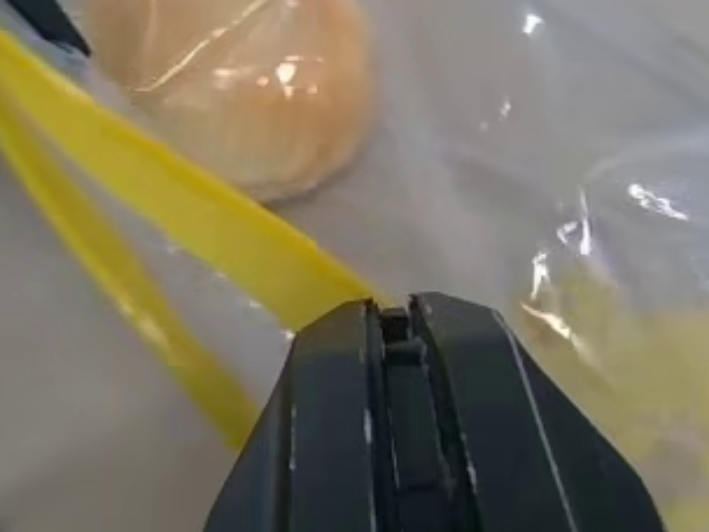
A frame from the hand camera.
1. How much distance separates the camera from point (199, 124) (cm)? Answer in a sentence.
From the lens, point (199, 124) is about 17.5 centimeters away.
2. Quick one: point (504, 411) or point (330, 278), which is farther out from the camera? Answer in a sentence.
Between point (330, 278) and point (504, 411), the one lying at greater depth is point (330, 278).
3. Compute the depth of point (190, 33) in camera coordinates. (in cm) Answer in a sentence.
The estimated depth of point (190, 33) from the camera is 17.9 centimeters.
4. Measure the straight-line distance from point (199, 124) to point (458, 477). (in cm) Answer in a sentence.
Measured in 3D, the distance from point (199, 124) to point (458, 477) is 12.1 centimeters.
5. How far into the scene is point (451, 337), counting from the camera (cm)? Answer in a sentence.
Point (451, 337) is at a depth of 7.9 centimeters.
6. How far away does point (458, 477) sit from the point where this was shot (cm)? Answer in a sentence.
In camera coordinates, point (458, 477) has a depth of 6.7 centimeters.
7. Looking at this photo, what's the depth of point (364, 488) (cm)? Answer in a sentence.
The range from the camera to point (364, 488) is 6.5 centimeters.
